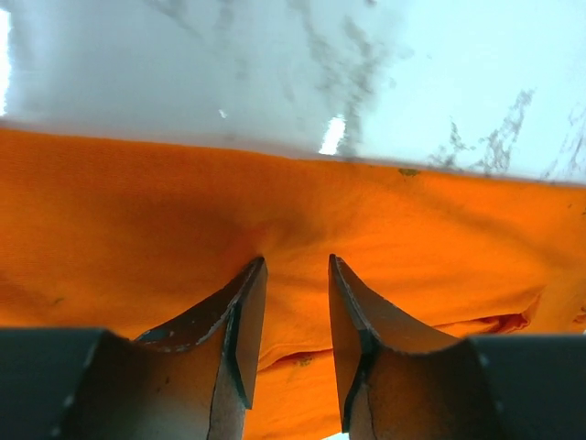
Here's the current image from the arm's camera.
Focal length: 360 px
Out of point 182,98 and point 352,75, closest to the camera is point 182,98.
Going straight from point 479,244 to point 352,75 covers 142 mm.
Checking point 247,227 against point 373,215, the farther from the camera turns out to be point 373,215.
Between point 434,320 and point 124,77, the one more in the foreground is point 124,77.
